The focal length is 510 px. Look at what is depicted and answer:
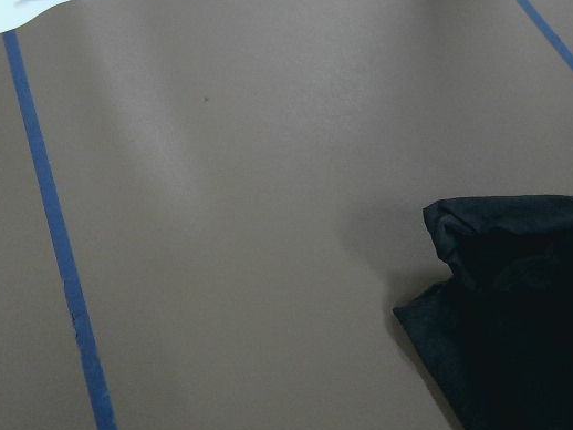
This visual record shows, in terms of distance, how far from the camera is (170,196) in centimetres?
34.2

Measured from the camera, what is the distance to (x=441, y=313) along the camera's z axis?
0.31 metres

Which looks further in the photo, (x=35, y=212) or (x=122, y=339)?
(x=35, y=212)

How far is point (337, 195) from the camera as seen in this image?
0.35 m

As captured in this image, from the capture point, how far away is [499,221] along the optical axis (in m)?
0.31

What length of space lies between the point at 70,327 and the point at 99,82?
0.18 m

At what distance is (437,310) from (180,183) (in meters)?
0.18

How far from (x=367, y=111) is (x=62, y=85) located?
0.735 ft

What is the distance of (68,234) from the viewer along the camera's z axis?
0.33m

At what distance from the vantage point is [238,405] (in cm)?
29.3

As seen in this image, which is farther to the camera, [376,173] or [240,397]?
[376,173]

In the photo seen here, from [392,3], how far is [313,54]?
86 mm

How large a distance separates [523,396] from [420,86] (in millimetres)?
221

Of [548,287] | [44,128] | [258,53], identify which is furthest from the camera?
[258,53]

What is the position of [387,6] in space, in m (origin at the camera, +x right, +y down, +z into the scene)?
(0.083, -0.171, 0.416)

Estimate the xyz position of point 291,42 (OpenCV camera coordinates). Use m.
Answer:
(0.004, -0.134, 0.398)

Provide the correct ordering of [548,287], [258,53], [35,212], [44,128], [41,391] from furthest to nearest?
[258,53], [44,128], [35,212], [548,287], [41,391]

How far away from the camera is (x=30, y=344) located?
0.990 ft

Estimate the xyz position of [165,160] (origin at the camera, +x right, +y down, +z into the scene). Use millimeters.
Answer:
(-83, -38, 352)

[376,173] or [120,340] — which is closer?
[120,340]

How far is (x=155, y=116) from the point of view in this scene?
36.6 centimetres

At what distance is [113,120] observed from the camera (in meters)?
0.36

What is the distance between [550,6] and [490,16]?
55mm
